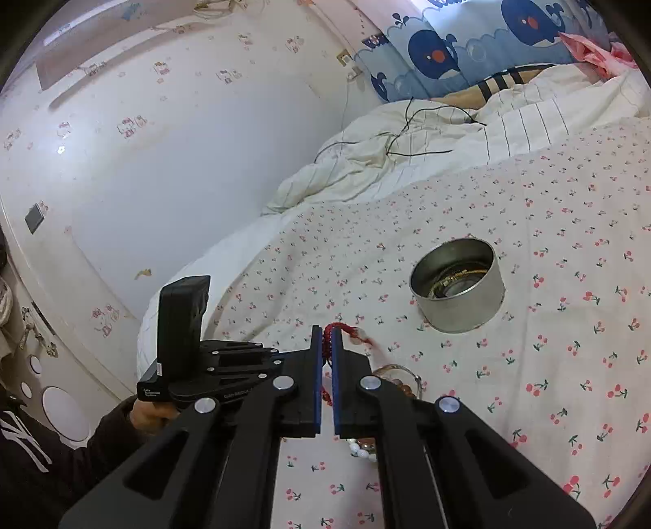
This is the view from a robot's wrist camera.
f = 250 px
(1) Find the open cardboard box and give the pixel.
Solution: No open cardboard box in view, so I can't say.
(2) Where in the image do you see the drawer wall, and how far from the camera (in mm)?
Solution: This photo doesn't show any drawer wall.
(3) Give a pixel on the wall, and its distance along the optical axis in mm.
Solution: (162, 162), 724 millimetres
